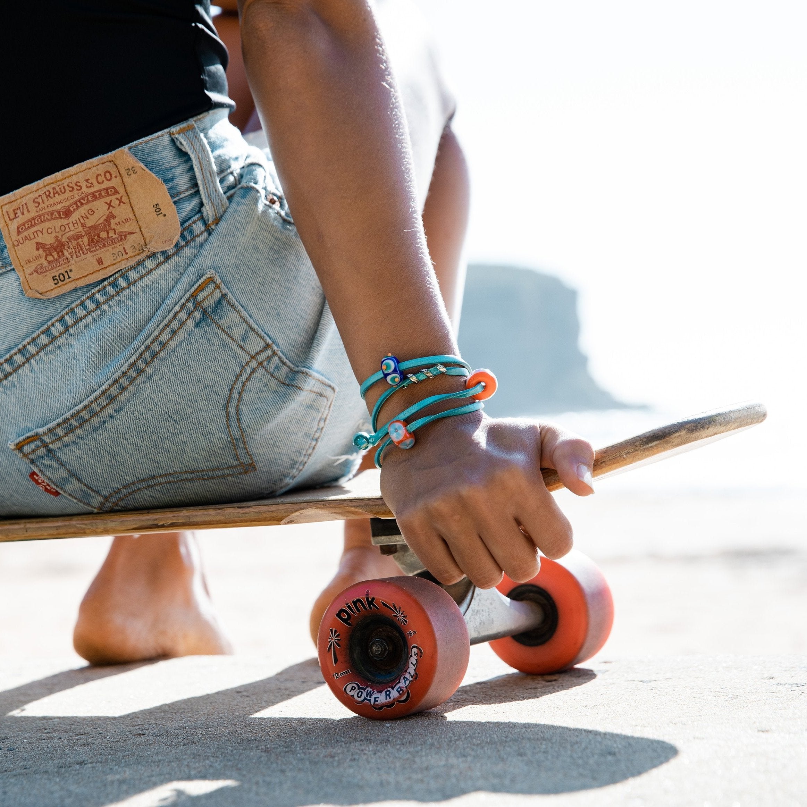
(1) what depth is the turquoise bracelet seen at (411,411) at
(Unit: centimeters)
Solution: 57 centimeters
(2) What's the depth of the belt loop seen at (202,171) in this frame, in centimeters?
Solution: 63 centimeters
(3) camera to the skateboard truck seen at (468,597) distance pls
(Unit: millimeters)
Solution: 658 millimeters
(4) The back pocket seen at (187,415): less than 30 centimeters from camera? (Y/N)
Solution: N
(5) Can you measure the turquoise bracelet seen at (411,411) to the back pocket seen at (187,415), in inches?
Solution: 5 inches
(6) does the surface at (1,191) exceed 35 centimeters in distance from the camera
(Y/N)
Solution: Y
